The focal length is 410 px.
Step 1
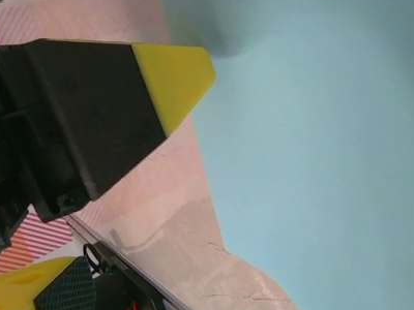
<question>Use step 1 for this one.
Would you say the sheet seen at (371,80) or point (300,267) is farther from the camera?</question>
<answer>The more distant is point (300,267).</answer>
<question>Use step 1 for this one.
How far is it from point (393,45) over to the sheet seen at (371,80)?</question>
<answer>I get 14 mm.</answer>
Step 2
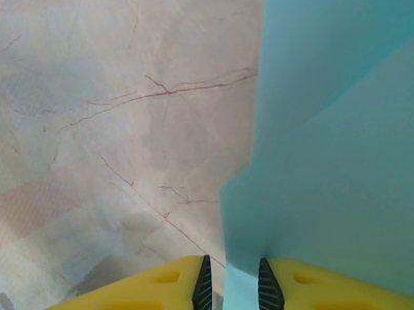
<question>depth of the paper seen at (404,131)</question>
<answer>58 mm from the camera.</answer>
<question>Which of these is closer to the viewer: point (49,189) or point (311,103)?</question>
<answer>It looks like point (311,103) is nearer.</answer>
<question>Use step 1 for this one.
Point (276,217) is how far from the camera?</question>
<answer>It's about 199 mm away.</answer>
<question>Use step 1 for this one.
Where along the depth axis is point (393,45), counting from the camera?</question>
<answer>111 mm from the camera.</answer>
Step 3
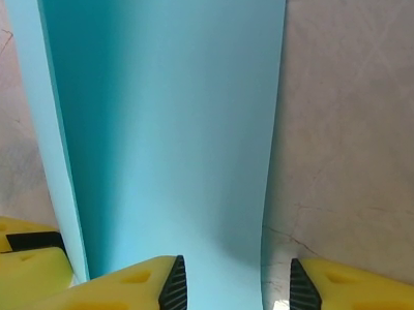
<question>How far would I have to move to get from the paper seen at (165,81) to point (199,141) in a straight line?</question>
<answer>17 mm</answer>
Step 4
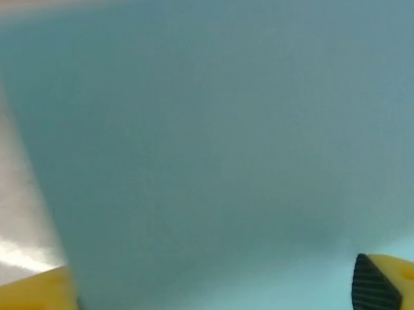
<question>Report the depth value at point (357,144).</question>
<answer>Roughly 93 mm from the viewpoint.</answer>
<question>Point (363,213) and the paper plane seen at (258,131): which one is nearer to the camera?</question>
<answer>It's the paper plane seen at (258,131).</answer>
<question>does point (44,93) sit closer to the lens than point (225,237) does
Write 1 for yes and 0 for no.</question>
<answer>1</answer>
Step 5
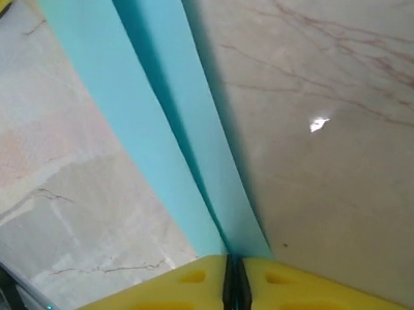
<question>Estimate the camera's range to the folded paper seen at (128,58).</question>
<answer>The camera is 88 mm from the folded paper seen at (128,58).</answer>
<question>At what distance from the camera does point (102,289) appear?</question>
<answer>Estimated at 178 mm.</answer>
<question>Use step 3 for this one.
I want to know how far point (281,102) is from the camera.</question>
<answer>The depth is 78 mm.</answer>
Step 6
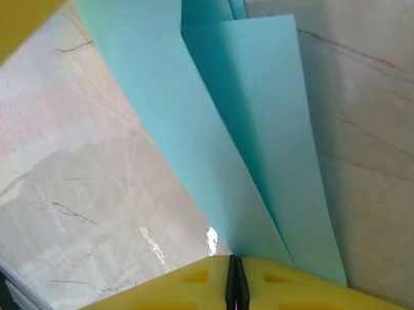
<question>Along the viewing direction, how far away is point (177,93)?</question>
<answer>About 83 mm from the camera.</answer>
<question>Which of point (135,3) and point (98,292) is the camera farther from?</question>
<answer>Point (98,292) is deeper.</answer>
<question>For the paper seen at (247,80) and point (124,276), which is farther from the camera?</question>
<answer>Point (124,276), it's more distant.</answer>
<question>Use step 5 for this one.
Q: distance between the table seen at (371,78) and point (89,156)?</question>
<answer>Around 97 mm.</answer>
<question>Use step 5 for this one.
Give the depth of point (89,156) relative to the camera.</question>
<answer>Point (89,156) sits about 130 mm away.</answer>
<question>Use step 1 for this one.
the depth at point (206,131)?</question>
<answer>About 221 mm.</answer>
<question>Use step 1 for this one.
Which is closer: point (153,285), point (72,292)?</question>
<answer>Point (72,292) is nearer.</answer>
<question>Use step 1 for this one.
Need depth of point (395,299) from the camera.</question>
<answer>87 mm, roughly.</answer>
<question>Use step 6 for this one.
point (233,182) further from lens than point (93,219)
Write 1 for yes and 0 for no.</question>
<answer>0</answer>
